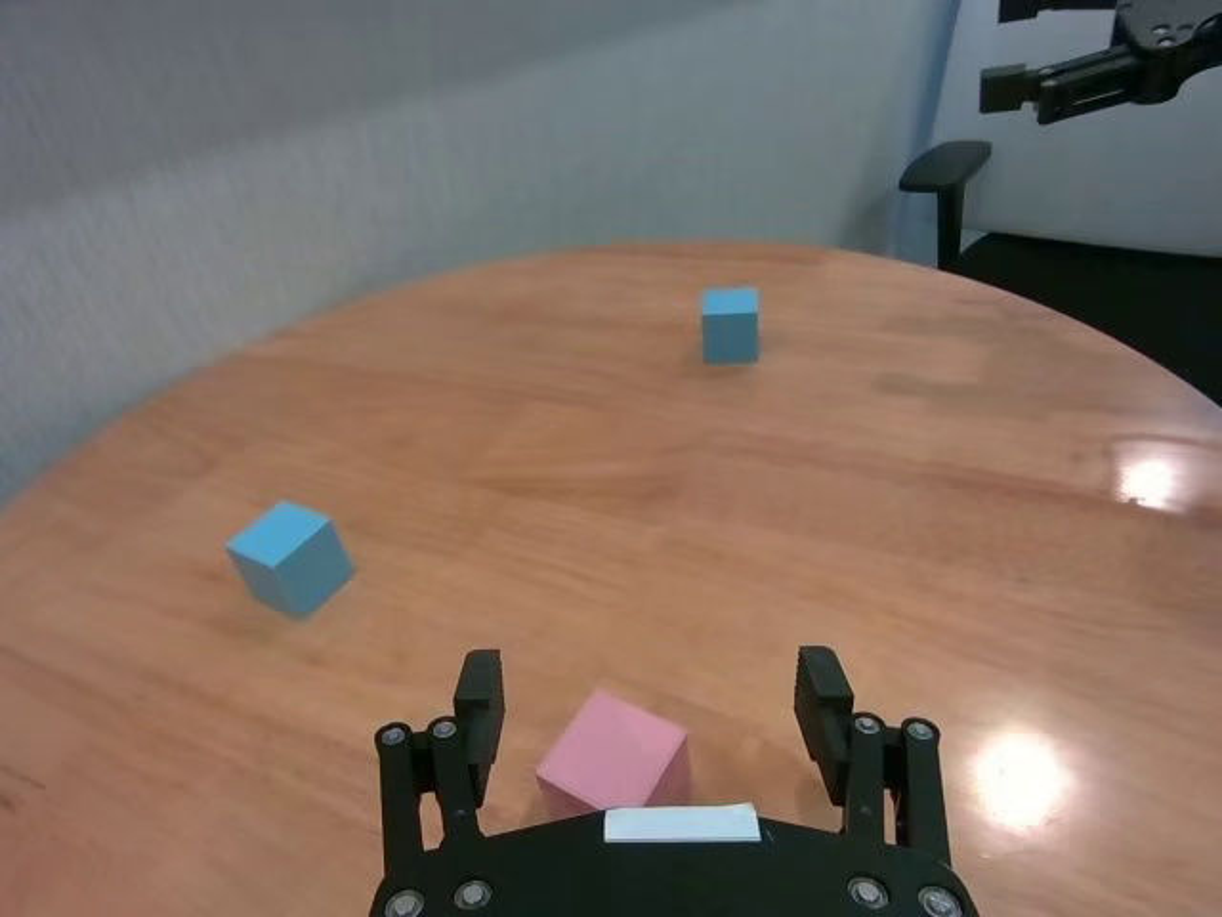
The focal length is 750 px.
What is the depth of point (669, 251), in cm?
55.1
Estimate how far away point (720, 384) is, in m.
0.397
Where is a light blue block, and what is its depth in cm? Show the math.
Pixel: (291, 558)
Edges: (250, 592), (333, 527)
Apparent size = √((333 - 250)² + (592 - 527)²) = 105 px
True size ≈ 4.3 cm
Distance = focal length · true size / apparent size = 750 · 4.3 / 105 = 30.7 cm
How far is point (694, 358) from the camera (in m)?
0.423
